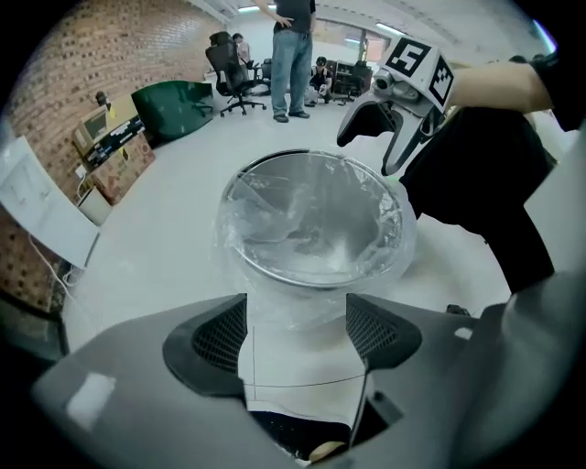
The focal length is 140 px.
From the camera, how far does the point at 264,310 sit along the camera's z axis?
34.3cm

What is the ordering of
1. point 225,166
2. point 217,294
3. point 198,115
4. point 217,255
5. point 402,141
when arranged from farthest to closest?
point 198,115 > point 225,166 > point 217,255 > point 217,294 > point 402,141

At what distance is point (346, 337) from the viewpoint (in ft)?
1.010

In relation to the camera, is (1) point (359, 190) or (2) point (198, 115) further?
(2) point (198, 115)

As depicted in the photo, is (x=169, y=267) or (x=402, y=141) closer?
(x=402, y=141)

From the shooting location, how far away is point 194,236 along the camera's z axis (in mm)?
468

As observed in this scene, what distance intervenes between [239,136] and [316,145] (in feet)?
2.203

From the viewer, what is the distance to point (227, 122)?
131.2cm

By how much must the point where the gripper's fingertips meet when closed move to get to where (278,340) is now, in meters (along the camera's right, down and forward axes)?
(-0.049, 0.234, 0.193)

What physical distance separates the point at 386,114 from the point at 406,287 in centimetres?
51.7

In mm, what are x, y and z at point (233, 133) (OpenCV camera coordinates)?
(-559, -893, 1061)

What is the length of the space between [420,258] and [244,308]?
2.186ft

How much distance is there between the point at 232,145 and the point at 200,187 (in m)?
0.507

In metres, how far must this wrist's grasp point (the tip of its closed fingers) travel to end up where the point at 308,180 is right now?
0.212

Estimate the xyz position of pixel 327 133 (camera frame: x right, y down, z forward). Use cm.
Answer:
(29.2, -86.6, 107.2)

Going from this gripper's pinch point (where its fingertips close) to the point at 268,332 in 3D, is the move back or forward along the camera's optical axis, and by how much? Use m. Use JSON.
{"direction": "forward", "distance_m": 0.202}

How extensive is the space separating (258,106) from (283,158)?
8.410 ft

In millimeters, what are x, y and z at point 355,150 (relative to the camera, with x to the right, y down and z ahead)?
(455, -593, 900)

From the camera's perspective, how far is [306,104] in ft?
6.185

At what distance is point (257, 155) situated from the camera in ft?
2.630

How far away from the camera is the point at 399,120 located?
5.18 inches

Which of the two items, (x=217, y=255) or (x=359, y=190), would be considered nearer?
(x=359, y=190)

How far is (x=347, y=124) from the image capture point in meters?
0.198

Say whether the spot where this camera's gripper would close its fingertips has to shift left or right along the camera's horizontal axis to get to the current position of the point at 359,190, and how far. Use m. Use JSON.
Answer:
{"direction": "right", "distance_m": 0.114}

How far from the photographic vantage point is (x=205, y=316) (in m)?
0.049

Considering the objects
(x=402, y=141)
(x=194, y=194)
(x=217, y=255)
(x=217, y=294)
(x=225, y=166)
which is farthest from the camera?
(x=225, y=166)

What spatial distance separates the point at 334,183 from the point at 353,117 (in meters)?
0.126
